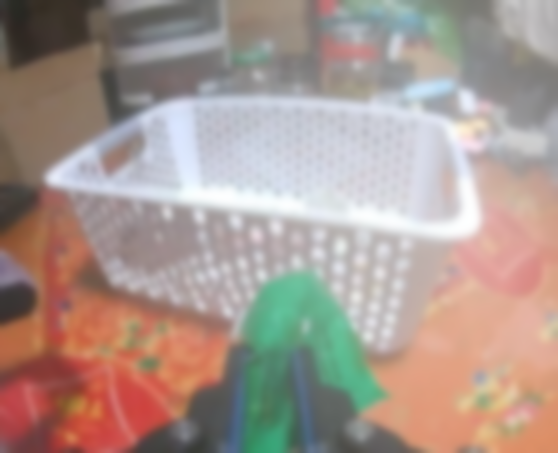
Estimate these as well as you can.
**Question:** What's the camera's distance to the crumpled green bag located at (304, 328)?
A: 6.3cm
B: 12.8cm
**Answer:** B

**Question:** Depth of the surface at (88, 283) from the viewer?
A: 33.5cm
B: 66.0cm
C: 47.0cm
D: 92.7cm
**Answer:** A

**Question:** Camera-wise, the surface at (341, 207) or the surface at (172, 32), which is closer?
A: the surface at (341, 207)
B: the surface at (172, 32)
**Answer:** A

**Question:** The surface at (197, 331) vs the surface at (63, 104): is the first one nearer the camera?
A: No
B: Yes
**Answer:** B

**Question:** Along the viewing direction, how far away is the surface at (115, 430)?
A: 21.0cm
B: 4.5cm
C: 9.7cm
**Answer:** A

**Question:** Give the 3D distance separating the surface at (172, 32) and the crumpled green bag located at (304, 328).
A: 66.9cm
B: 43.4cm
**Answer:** A

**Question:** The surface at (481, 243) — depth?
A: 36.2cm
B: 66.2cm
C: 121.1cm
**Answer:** A

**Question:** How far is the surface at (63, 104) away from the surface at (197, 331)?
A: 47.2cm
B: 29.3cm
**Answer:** A

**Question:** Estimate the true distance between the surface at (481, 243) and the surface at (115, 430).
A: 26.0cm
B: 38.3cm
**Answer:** B

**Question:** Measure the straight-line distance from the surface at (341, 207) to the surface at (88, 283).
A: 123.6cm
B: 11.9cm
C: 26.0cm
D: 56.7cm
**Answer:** C

